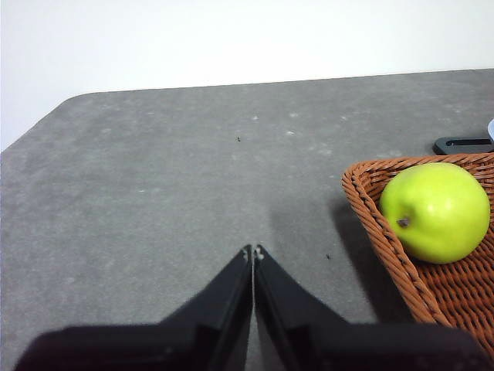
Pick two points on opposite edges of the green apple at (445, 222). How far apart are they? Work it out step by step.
True span ≈ 7.1 cm
Opposite edges: (410, 167), (466, 254)
Span in the image = √((466 - 410)² + (254 - 167)²) = 103 px
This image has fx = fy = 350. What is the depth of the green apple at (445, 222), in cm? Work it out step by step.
Distance = focal length · true span / span in the image = 350 · 7.1 / 103 = 24.1 cm
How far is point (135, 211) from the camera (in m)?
0.367
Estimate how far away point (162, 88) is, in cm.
73.3
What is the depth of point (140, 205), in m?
0.376
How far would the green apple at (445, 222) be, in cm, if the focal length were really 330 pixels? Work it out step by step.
Distance = focal length · true span / span in the image = 330 · 7.1 / 103 = 22.7 cm
